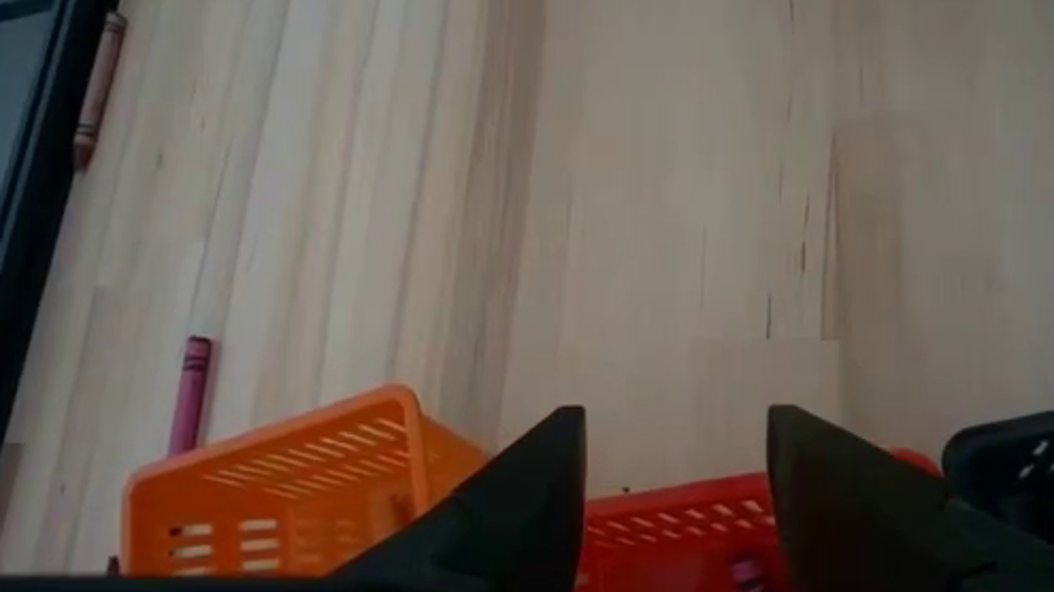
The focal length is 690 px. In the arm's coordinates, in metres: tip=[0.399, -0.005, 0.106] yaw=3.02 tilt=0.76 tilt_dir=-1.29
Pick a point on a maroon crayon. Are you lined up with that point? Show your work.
Maroon crayon: pixel (199, 346)
Going straight down, the gripper lands at: (757, 480)
Gap right in the picture ≈ -0.239 m
Gap up in the picture ≈ 0.069 m
Picture right, in the arm's axes = (cos(yaw), sin(yaw)) = (cos(3.02), sin(3.02)) = (-0.993, 0.121)
Picture up, in the arm's axes = (-sin(yaw), cos(yaw)) = (-0.121, -0.993)
Move = gap right × picture right + gap up × picture up = -0.239 × (-0.993, 0.121) + 0.069 × (-0.121, -0.993) = (0.229, -0.097) m
Target = tip + move = (0.399, -0.005) + (0.229, -0.097) = (0.628, -0.102) m
Length of the move = √(0.229² + (-0.097)²) = 0.249 m
Lined up (within 0.02 m)? 0.249 ≥ 0.02, so no
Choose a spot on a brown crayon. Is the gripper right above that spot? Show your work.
Brown crayon: pixel (113, 30)
Going straight down, the gripper lands at: (757, 480)
Gap right in the picture ≈ -0.340 m
Gap up in the picture ≈ 0.256 m
Picture right, in the arm's axes = (cos(yaw), sin(yaw)) = (cos(3.02), sin(3.02)) = (-0.993, 0.121)
Picture up, in the arm's axes = (-sin(yaw), cos(yaw)) = (-0.121, -0.993)
Move = gap right × picture right + gap up × picture up = -0.340 × (-0.993, 0.121) + 0.256 × (-0.121, -0.993) = (0.307, -0.295) m
Target = tip + move = (0.399, -0.005) + (0.307, -0.295) = (0.706, -0.300) m
Length of the move = √(0.307² + (-0.295)²) = 0.426 m
Lined up (within 0.02 m)? 0.426 ≥ 0.02, so no
